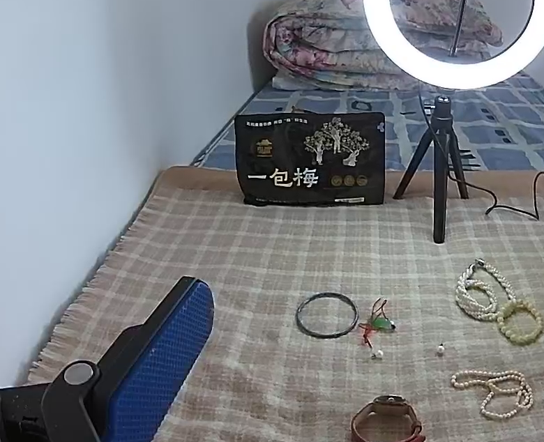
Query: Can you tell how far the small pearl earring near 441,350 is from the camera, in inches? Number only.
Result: 15.9
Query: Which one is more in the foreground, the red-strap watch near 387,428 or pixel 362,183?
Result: red-strap watch near 387,428
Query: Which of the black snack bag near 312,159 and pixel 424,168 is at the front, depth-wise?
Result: black snack bag near 312,159
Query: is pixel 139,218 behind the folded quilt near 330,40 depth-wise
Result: No.
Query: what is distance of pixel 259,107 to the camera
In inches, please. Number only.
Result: 47.7
